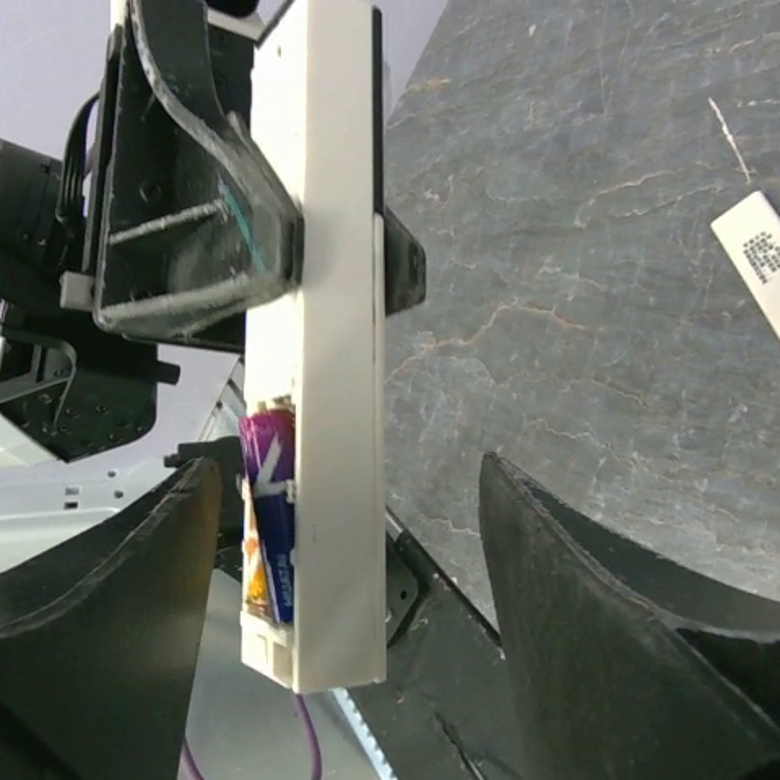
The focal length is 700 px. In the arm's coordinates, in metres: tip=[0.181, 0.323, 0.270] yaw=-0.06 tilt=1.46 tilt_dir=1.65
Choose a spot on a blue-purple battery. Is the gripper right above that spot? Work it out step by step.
Blue-purple battery: at (268, 426)
Going straight down, the gripper lands at: (347, 472)
Error right in the image ~ -0.007 m
Error up in the image ~ 0.009 m
Image right, in the arm's axes = (cos(yaw), sin(yaw)) = (cos(-0.06), sin(-0.06)) = (0.998, -0.060)
Image up, in the arm's axes = (-sin(yaw), cos(yaw)) = (0.060, 0.998)
Move = error right * image right + error up * image up = -0.007 * (0.998, -0.060) + 0.009 * (0.060, 0.998) = (-0.006, 0.009) m
Target = tip + move = (0.181, 0.323) + (-0.006, 0.009) = (0.175, 0.332) m
Distance to move = sqrt((-0.006)**2 + 0.009**2) = 0.011 m
Lined up (within 0.02 m)? 0.011 < 0.02, so yes
